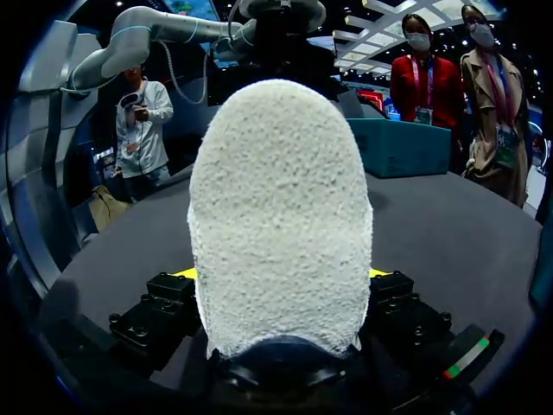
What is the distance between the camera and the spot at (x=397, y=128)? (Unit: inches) About 13.3in.
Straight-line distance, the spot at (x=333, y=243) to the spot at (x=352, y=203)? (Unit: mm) About 15mm.
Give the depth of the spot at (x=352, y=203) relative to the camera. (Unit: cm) About 5.8cm.
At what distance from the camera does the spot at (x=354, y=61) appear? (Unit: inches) About 166.5in.
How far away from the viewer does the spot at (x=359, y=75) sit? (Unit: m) About 4.402m.
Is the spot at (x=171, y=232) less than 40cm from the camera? Yep.
